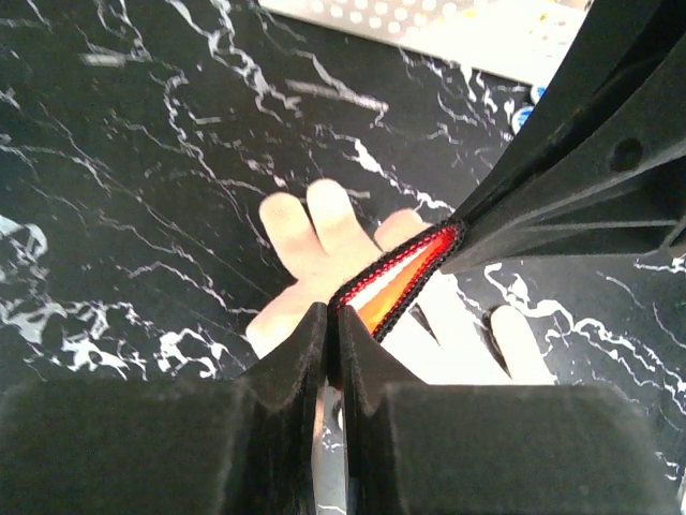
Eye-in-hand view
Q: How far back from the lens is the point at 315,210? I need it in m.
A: 0.300
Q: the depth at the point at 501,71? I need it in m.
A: 0.345
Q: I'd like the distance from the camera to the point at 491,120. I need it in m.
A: 0.346
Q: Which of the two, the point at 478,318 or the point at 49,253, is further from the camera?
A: point at 478,318
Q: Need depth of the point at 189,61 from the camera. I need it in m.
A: 0.303
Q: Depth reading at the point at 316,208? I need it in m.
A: 0.300
